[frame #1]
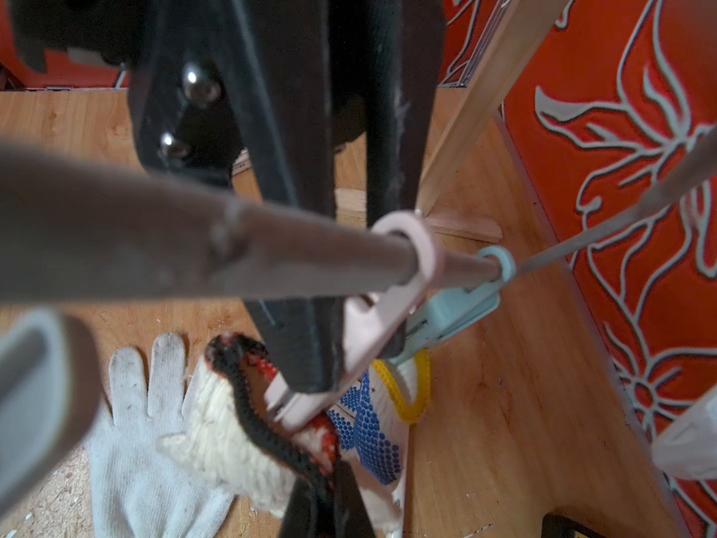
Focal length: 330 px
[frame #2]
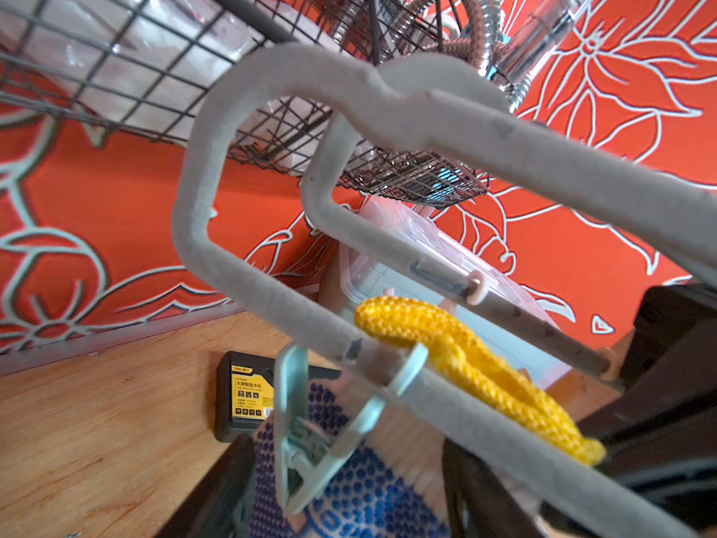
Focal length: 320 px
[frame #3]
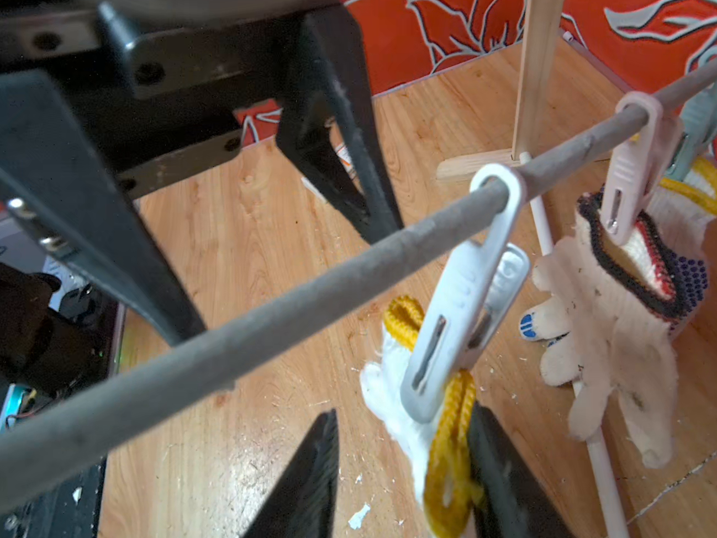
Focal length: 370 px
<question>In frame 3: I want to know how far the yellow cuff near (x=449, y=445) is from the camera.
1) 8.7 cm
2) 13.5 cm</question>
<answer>1</answer>
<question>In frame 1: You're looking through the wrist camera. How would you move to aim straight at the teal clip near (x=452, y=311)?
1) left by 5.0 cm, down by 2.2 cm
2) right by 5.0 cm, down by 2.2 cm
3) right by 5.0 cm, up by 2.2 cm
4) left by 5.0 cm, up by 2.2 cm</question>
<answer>3</answer>
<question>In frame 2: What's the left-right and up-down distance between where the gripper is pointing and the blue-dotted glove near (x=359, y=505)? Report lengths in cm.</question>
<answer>right by 0.3 cm, down by 1.0 cm</answer>
